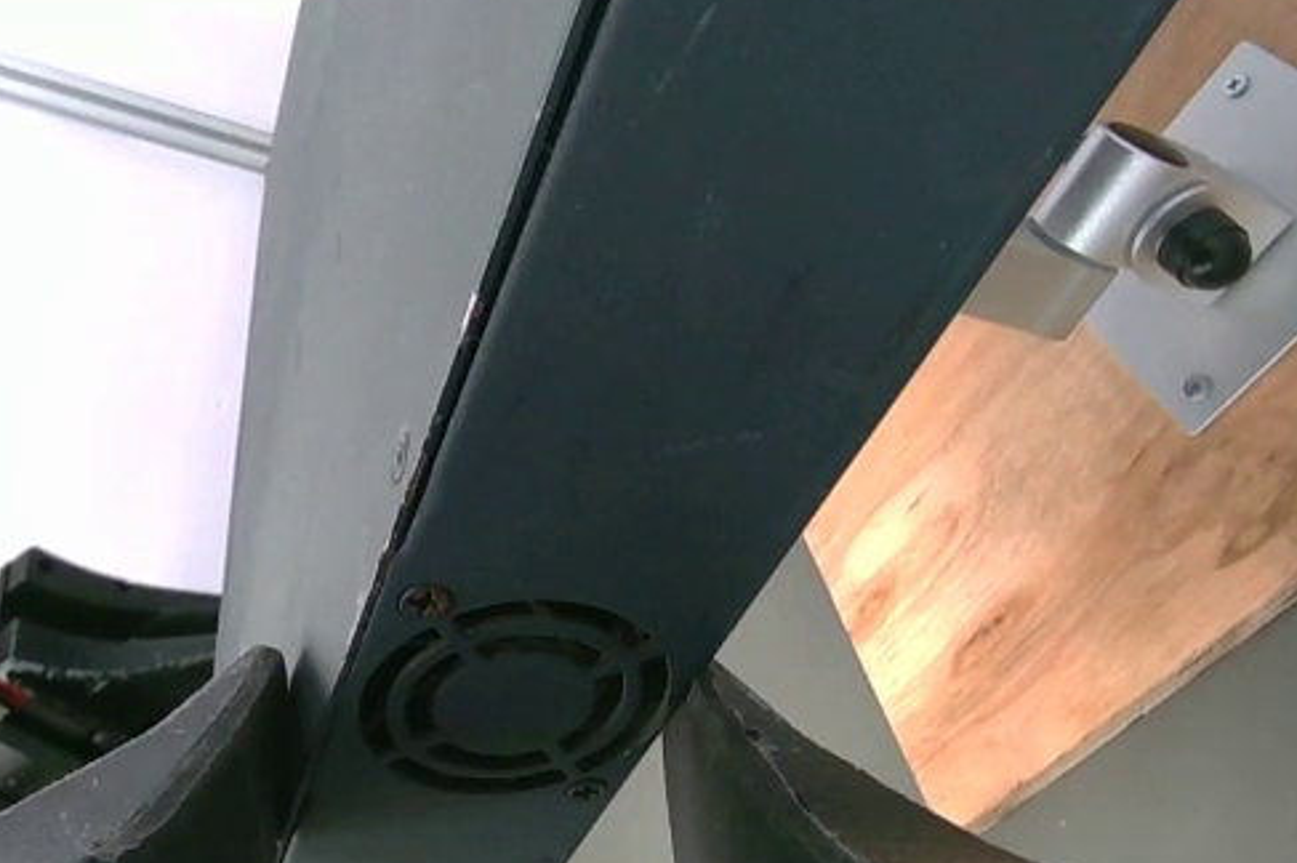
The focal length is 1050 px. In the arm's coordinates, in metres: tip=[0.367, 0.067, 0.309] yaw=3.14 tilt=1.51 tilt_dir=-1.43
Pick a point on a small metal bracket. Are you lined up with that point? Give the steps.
Small metal bracket: pixel (1266, 121)
Where the gripper would land if it went straight down: (485, 664)
Error right in the picture ≈ 0.034 m
Error up in the picture ≈ 0.231 m
Picture right, in the arm's axes = (cos(yaw), sin(yaw)) = (cos(3.14), sin(3.14)) = (-1.000, 0.002)
Picture up, in the arm's axes = (-sin(yaw), cos(yaw)) = (-0.002, -1.000)
Move = error right * picture right + error up * picture up = 0.034 * (-1.000, 0.002) + 0.231 * (-0.002, -1.000) = (-0.034, -0.231) m
Target = tip + move = (0.367, 0.067) + (-0.034, -0.231) = (0.333, -0.164) m
Distance to move = sqrt((-0.034)^2 + (-0.231)^2) = 0.233 m
Lined up (within 0.02 m)? 0.233 >= 0.02, so no
